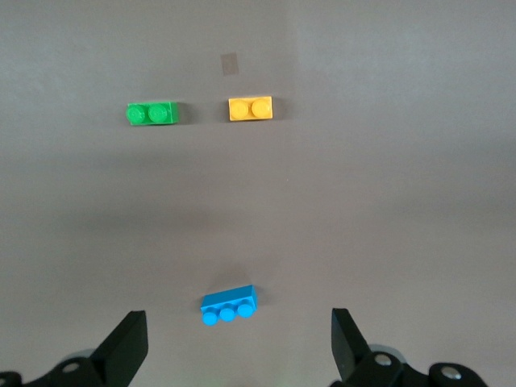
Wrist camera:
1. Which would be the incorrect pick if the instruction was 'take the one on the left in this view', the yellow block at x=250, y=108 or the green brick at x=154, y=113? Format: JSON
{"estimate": "the yellow block"}
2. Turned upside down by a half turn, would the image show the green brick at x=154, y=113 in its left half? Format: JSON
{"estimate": "no"}
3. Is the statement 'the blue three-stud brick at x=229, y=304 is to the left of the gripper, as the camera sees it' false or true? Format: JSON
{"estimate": "true"}
